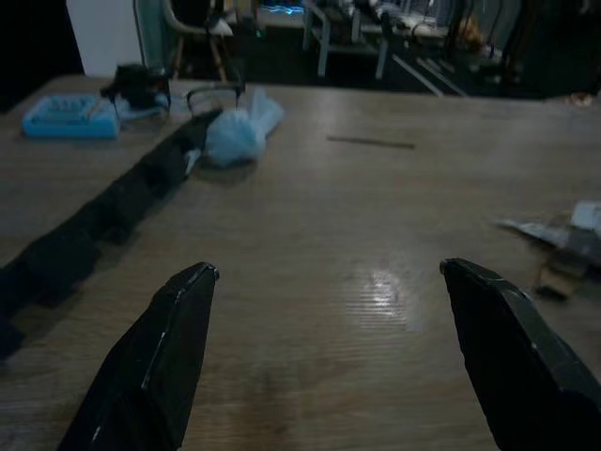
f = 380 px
Q1. As seen in the photo, which lies farther from the camera: pixel <23, 144> or pixel <283, 312>?
Options: pixel <283, 312> | pixel <23, 144>
A1. pixel <23, 144>

Q2. If I'm looking through this camera, how far away is pixel <457, 177>?
Options: 36.1cm | 19.8cm
A2. 36.1cm

Q3. Who is nearer to the camera, pixel <286, 413> or pixel <3, 208>?
Options: pixel <286, 413> | pixel <3, 208>
A3. pixel <286, 413>

Q4. How much more distant than pixel <269, 310> is pixel <218, 139>?
Options: 21.9cm | 11.5cm
A4. 11.5cm

Q5. What's the spatial distance between pixel <218, 139> and pixel <283, 312>?
Options: 17.8cm | 8.6cm
A5. 17.8cm

